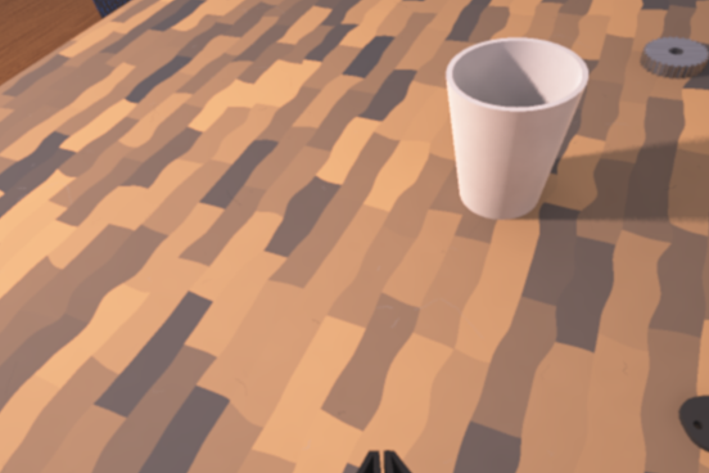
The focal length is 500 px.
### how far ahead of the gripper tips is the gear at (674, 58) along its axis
Approximately 0.274 m.

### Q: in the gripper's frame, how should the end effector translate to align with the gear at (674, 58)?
It needs 0.237 m right and 0.184 m up.

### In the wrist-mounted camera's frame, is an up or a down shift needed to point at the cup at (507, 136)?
Shift up, then it points at the cup at (507, 136).

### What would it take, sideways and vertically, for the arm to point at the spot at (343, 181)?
It needs 0.018 m left and 0.087 m up.

